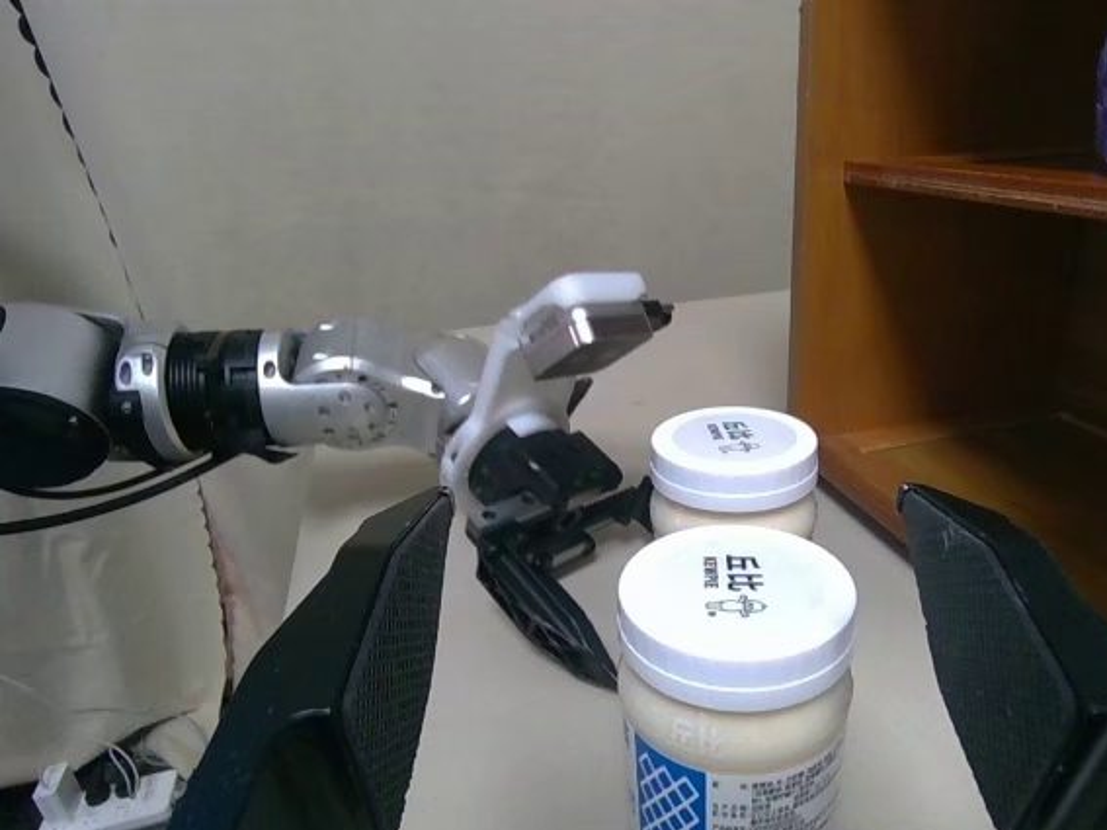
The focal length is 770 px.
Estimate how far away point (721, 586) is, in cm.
18.5
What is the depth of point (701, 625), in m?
0.17
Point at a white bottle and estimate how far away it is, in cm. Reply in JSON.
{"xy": [735, 620], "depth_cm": 17.4}
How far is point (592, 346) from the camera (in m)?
0.27
